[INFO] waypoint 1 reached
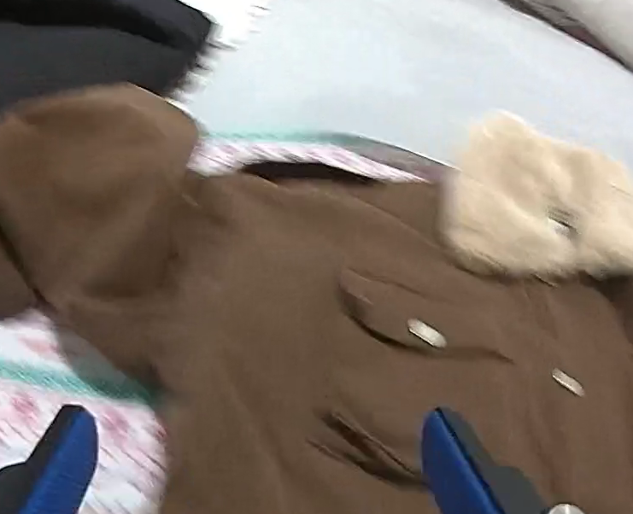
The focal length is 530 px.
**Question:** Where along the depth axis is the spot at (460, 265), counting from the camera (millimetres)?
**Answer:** 397mm

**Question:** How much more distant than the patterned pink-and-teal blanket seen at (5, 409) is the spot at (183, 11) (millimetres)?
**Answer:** 310mm

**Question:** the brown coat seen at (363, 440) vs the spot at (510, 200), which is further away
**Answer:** the spot at (510, 200)

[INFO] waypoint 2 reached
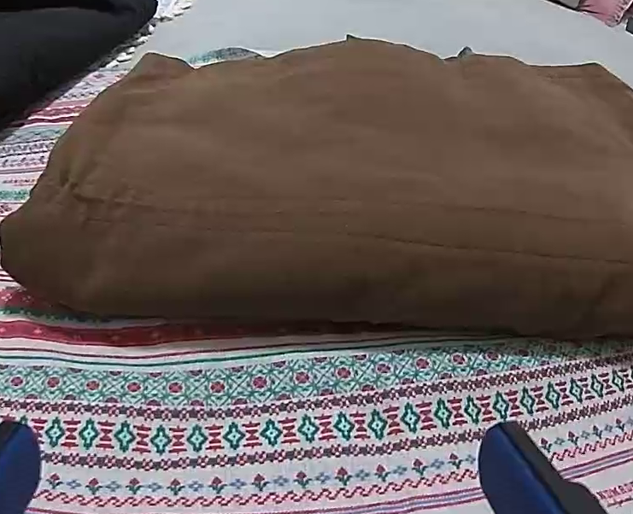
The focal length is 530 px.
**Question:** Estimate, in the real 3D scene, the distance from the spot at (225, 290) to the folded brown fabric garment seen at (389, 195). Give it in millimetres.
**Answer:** 108mm

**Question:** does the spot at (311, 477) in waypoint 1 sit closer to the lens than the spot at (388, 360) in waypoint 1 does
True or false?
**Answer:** true

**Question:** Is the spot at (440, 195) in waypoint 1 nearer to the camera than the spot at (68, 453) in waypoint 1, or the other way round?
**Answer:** the spot at (68, 453) in waypoint 1

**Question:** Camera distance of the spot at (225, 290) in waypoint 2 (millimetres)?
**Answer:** 273mm

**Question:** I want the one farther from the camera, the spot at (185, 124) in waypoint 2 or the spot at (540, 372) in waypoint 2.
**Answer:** the spot at (185, 124) in waypoint 2

